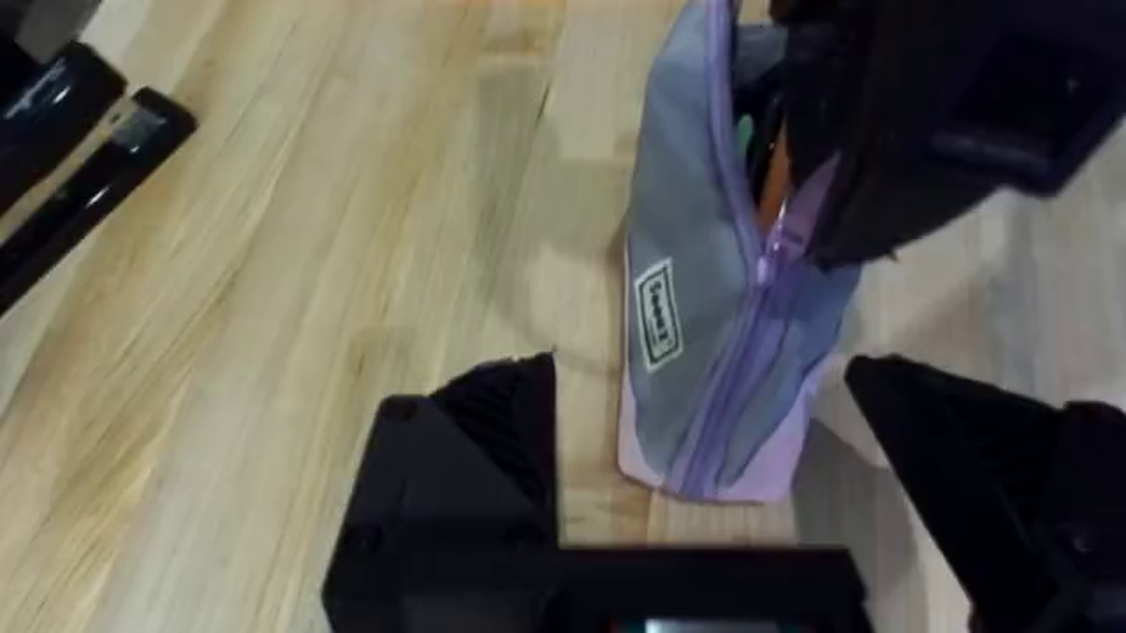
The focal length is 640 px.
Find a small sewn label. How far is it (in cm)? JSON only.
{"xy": [658, 319], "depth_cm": 24.2}
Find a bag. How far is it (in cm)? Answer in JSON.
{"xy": [732, 305], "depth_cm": 20.3}
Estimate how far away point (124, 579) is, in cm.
28.1
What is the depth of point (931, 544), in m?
0.26
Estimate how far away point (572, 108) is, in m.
0.36
